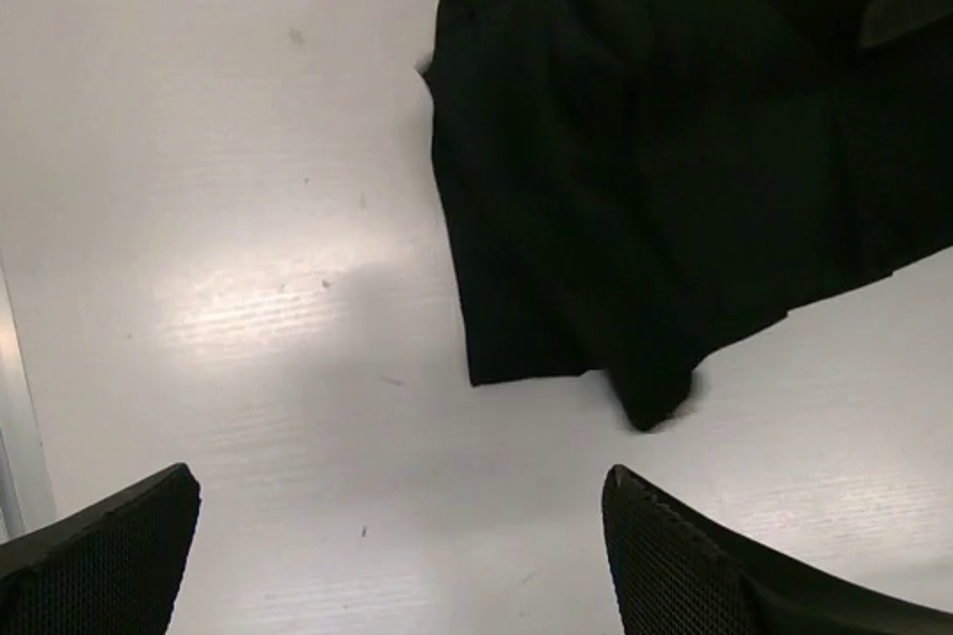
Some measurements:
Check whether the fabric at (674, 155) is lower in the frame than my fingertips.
No.

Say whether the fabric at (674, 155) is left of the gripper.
No.

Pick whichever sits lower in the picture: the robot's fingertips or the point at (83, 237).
The robot's fingertips.

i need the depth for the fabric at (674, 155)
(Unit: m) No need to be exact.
0.30 metres.

